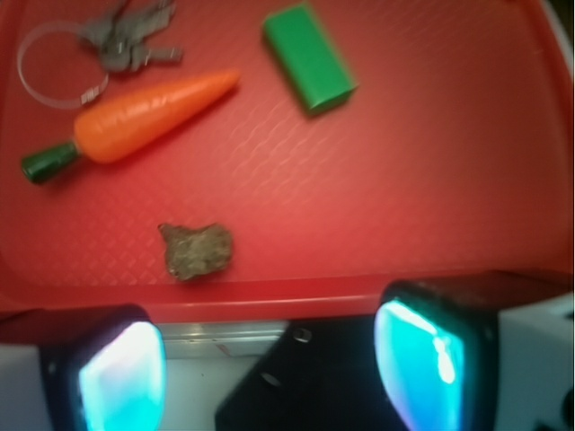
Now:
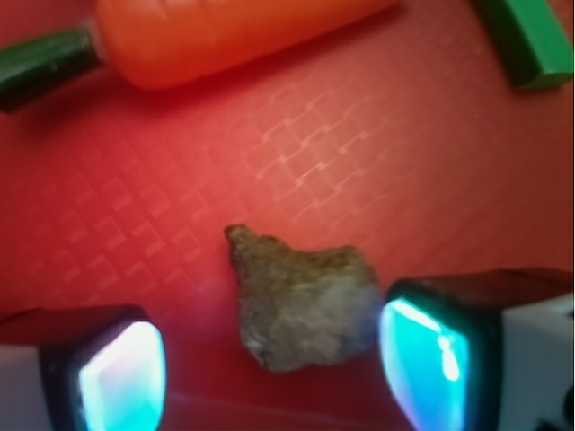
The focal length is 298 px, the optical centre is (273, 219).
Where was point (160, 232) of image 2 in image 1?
[131, 234]
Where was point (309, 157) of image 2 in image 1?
[196, 182]
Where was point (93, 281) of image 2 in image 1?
[104, 264]
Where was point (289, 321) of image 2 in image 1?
[180, 257]
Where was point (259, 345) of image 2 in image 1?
[173, 270]
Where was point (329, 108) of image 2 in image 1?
[202, 155]
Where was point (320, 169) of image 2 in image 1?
[201, 187]
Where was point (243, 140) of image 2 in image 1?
[162, 181]
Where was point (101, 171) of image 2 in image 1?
[97, 211]
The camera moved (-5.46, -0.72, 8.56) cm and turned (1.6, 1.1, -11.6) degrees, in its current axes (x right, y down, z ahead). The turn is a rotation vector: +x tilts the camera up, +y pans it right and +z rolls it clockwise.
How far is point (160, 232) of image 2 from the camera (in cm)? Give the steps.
Same point in image 1: (131, 234)
Lens distortion: small
With the camera's turn undone = (131, 234) rotated by (-1.6, -1.1, 11.6) degrees = (123, 213)
Parallax in x = 123 - 160 = -37 px
Pixels from centre = 123 - 273 = -150 px
Depth = (focal length * move right - pixels from centre * move ahead) / parallax = (298 * (-5.46) - (-150) * 8.56) / (-37) = (-1627.08 - (-1284)) / (-37) = -343.08 / (-37) = 9.3 cm
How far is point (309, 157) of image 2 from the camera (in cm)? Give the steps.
Same point in image 1: (196, 182)
Lens distortion: small
With the camera's turn undone = (196, 182) rotated by (-1.6, -1.1, 11.6) degrees = (198, 175)
Parallax in x = 198 - 309 = -111 px
Pixels from centre = 198 - 273 = -75 px
Depth = (focal length * move right - pixels from centre * move ahead) / parallax = (298 * (-5.46) - (-75) * 8.56) / (-111) = (-1627.08 - (-642)) / (-111) = -985.08 / (-111) = 8.9 cm
